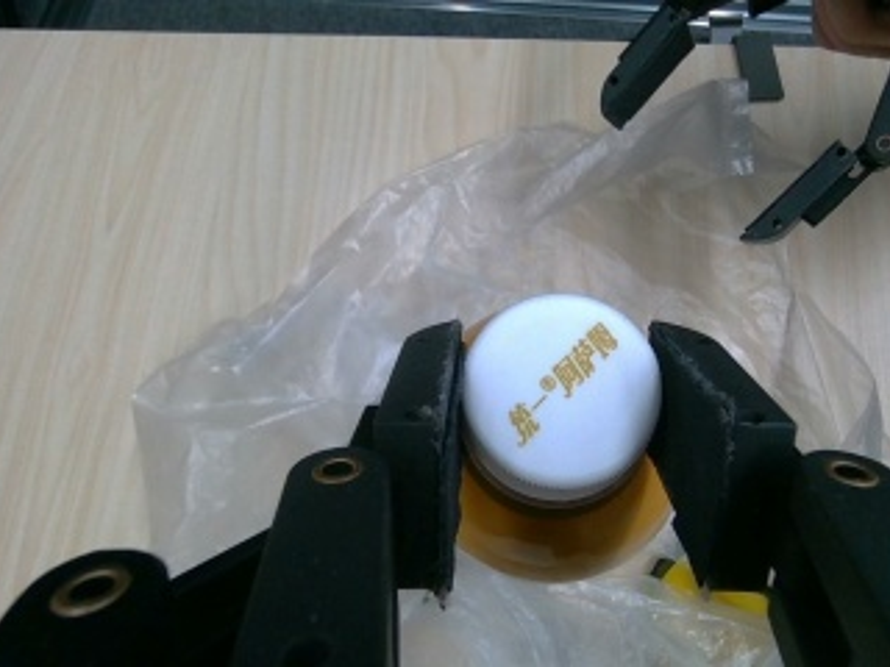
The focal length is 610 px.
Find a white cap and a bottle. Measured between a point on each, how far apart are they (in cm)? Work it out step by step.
White cap: at (563, 390), depth: about 9.0 cm
Bottle: at (527, 509), depth: about 10.0 cm
Difference in the image plane: about 2.1 cm
Depth difference = 10.0 - 9.0 = 1.0 cm
Total distance = sqrt(difference in the image plane^2 + depth difference^2) = sqrt(2.1^2 + 1.0^2) = 2.3 cm
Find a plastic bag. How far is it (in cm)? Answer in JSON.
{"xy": [563, 209], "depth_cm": 30.4}
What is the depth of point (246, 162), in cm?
32.6
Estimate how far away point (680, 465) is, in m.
0.088
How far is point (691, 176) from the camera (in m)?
0.313
